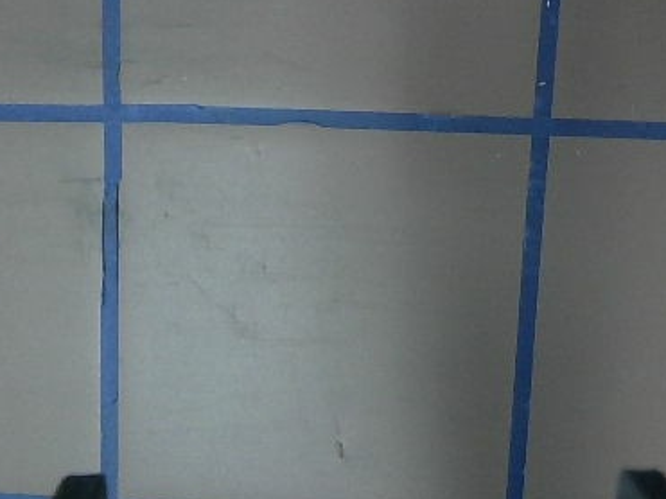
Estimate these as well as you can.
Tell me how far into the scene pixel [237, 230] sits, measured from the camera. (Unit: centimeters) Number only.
47.8
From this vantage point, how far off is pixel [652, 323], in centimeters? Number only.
48.6
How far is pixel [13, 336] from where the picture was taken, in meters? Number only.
0.491
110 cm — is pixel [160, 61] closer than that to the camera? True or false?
True
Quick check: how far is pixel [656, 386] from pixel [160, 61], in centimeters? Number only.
33.9
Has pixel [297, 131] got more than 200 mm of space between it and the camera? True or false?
True
